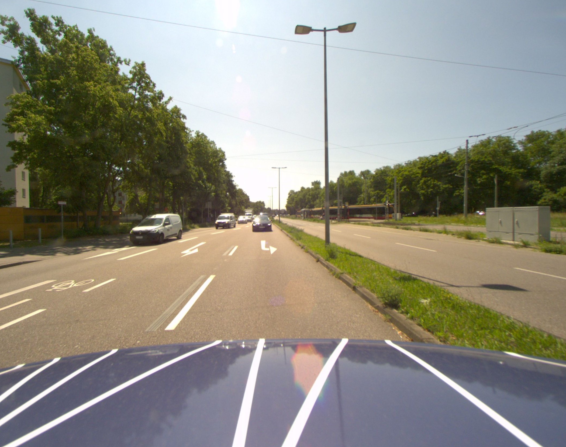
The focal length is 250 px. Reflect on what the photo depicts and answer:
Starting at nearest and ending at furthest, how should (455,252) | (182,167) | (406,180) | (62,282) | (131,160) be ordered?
(62,282) → (455,252) → (131,160) → (182,167) → (406,180)

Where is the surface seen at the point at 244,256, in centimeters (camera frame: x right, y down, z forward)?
(-162, 132, 983)

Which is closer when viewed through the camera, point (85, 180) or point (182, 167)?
point (85, 180)

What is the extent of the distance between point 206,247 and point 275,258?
5235mm

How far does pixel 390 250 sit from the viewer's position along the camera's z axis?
11365 millimetres

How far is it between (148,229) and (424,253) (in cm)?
1371

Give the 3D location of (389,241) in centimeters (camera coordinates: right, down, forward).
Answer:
(616, 104, 1511)

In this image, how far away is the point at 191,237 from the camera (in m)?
18.3

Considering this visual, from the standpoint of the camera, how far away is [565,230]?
18.2 meters

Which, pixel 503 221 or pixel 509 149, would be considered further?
pixel 509 149

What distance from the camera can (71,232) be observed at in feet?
55.9

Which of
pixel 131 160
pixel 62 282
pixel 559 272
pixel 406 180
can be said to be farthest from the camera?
pixel 406 180

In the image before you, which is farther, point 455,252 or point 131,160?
point 131,160

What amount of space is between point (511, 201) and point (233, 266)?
86658mm

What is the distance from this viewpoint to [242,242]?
1448cm

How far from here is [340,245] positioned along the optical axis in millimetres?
12783

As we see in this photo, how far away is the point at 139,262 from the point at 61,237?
12.7 metres

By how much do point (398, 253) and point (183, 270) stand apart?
8.40 metres

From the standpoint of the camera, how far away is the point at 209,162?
39943 millimetres

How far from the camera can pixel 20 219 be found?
15.1 metres

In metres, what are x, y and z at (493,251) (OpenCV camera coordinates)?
(8.82, 1.18, 11.30)

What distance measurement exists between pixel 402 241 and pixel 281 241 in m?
7.32

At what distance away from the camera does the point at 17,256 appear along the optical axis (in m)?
9.88
